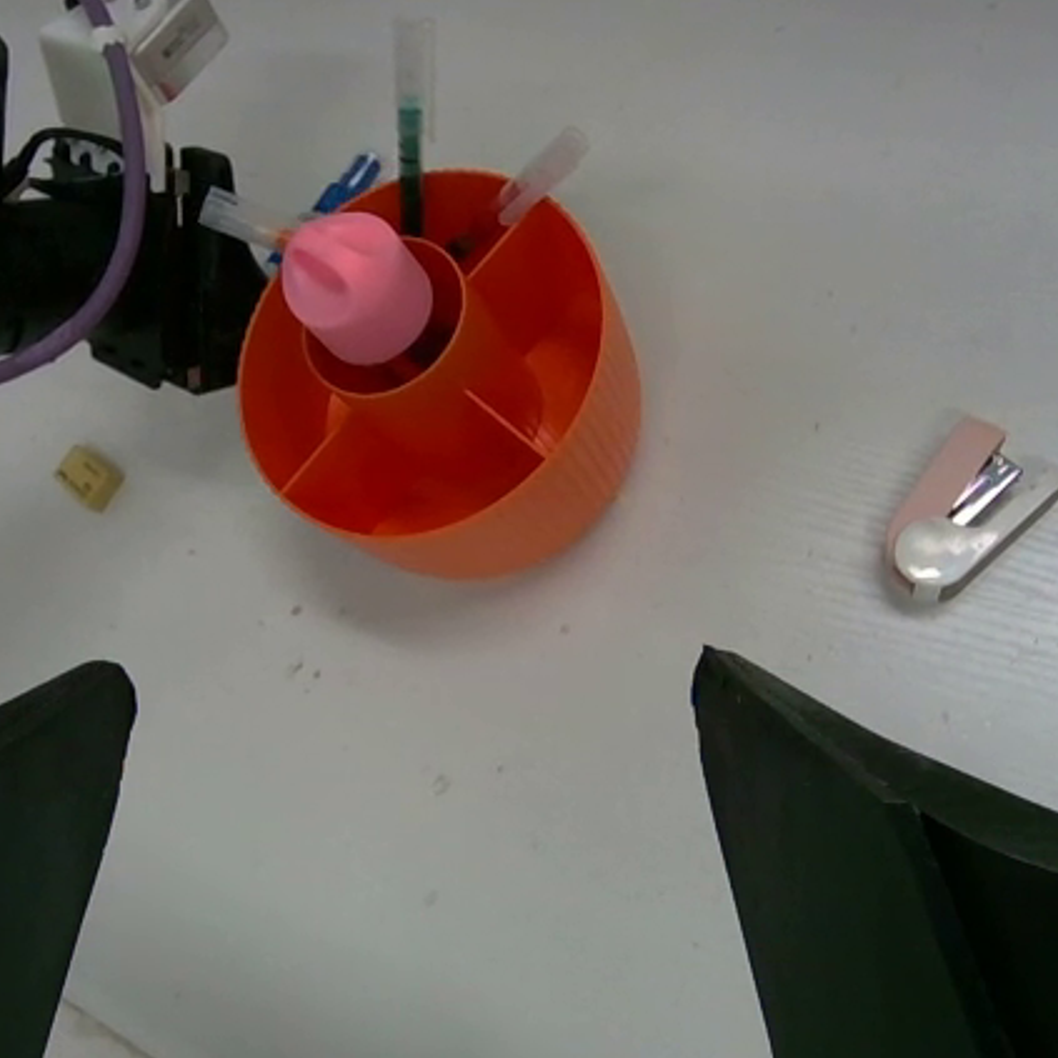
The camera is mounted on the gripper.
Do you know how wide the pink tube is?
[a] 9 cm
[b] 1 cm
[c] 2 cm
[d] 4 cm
[d]
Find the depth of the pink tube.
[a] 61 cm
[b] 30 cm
[b]
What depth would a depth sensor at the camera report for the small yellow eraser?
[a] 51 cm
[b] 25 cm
[a]
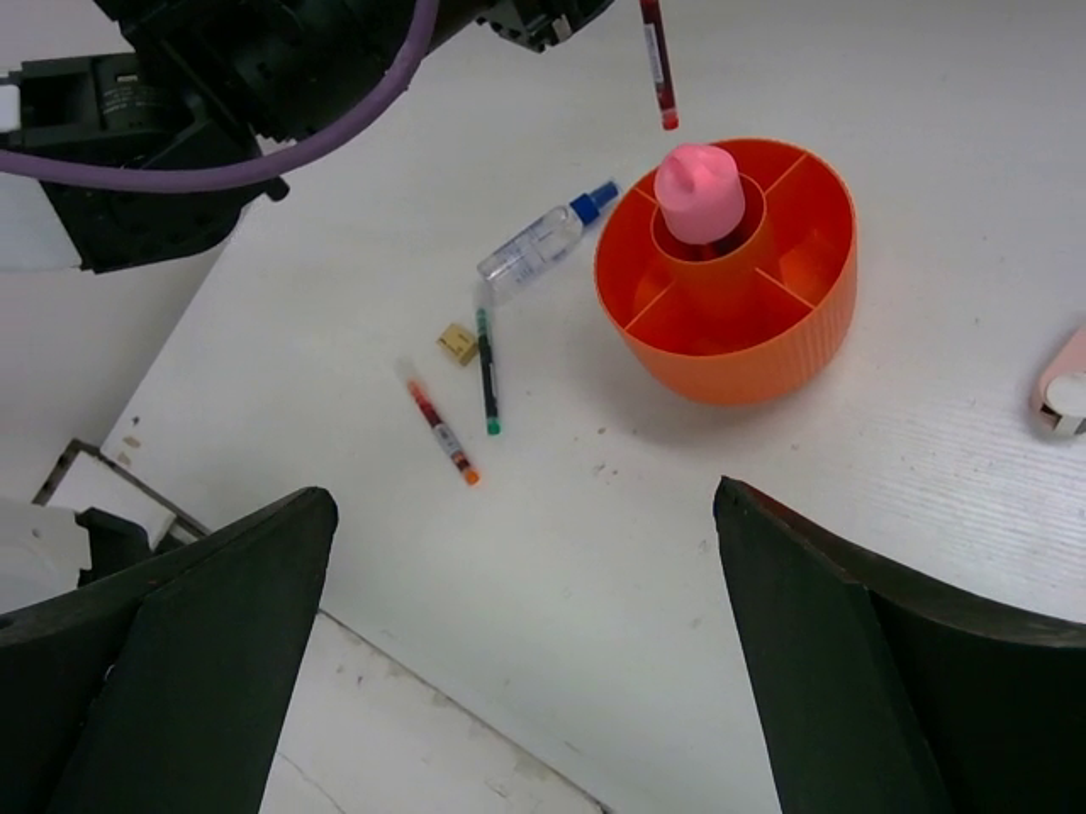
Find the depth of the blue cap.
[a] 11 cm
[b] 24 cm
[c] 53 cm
[c]
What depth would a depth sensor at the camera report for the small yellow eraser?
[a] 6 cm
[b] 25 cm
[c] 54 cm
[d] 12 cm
[c]
